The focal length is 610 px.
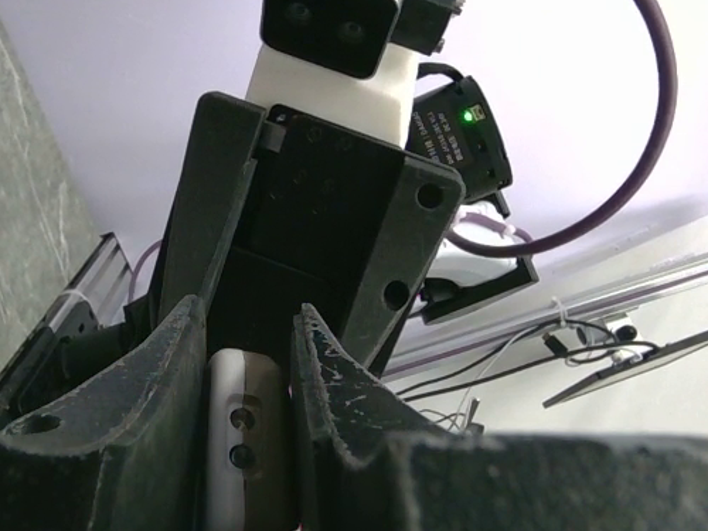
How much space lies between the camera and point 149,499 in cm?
7.3

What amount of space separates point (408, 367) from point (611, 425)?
1.721 ft

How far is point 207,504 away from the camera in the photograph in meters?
0.108

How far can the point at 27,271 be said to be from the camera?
52.4cm

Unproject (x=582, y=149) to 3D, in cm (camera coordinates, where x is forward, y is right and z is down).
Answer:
(88.5, 31.4, -16.2)

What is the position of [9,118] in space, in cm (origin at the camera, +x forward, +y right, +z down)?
(57.8, -35.1, -15.0)

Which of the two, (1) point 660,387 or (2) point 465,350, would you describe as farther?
(1) point 660,387

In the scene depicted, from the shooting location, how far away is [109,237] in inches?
30.04

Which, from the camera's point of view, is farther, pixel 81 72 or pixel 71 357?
pixel 81 72

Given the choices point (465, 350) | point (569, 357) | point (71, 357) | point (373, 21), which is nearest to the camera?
point (373, 21)

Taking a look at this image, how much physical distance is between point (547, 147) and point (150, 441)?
0.871m

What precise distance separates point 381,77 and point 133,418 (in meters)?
0.153

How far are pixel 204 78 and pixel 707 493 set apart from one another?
2.482 feet

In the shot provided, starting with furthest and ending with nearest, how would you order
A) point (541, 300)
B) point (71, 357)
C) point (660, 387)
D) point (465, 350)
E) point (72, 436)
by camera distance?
point (660, 387)
point (541, 300)
point (465, 350)
point (71, 357)
point (72, 436)

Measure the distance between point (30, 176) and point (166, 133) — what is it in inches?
7.63

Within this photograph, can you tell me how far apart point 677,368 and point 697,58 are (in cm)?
54.5

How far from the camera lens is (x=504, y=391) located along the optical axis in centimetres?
105.6

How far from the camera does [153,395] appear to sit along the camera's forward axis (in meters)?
0.086

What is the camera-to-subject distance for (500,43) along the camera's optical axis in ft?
2.607

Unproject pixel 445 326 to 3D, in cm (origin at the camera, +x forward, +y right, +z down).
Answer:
(90.2, 12.7, 8.6)

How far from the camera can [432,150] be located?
0.275m

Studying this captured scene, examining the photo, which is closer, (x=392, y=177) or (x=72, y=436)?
(x=72, y=436)

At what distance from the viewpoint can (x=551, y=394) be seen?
1.100 meters
